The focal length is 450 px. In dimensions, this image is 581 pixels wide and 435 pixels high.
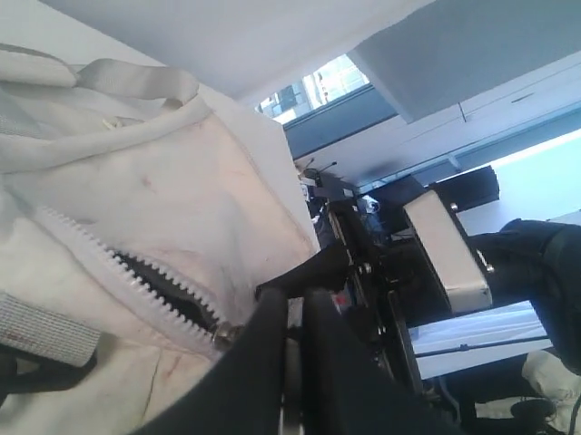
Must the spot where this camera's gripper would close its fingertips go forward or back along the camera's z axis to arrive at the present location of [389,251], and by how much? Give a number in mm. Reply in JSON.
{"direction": "forward", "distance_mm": 214}

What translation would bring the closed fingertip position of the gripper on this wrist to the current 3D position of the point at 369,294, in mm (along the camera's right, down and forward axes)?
(57, 39, 209)

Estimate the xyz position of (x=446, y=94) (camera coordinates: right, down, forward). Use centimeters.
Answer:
(70.8, -46.6, 203.9)

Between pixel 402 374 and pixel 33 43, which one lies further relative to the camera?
pixel 33 43

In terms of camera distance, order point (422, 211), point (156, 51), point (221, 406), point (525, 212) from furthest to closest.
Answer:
point (525, 212) > point (156, 51) > point (422, 211) > point (221, 406)

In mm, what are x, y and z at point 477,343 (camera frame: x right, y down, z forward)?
(1003, 782, 2409)

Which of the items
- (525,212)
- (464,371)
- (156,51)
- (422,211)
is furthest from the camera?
(525,212)

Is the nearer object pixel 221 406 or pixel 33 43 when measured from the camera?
pixel 221 406

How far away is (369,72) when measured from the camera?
164.9 centimetres

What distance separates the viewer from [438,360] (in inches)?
94.87

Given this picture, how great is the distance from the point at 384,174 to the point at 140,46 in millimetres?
3086

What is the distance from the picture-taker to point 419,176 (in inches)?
148.30

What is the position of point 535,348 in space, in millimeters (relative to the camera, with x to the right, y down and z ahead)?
(1184, 733, 2180)

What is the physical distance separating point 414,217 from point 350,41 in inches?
23.64

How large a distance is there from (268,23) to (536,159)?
345.7cm

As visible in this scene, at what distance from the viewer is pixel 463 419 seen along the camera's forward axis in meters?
2.415

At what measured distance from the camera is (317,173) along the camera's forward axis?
3057mm

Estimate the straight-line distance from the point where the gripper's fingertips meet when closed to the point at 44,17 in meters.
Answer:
0.505

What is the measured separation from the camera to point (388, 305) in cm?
32.1

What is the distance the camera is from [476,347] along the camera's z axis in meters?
2.363

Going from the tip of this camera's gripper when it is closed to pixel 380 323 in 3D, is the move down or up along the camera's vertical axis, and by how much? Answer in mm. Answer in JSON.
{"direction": "down", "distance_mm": 59}

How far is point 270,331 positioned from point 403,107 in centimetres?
209.2

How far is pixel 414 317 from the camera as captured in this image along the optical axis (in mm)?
321

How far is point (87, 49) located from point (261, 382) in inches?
21.60

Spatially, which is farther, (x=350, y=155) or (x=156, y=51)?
(x=350, y=155)

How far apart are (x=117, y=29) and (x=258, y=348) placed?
640mm

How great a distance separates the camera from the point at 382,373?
7.8cm
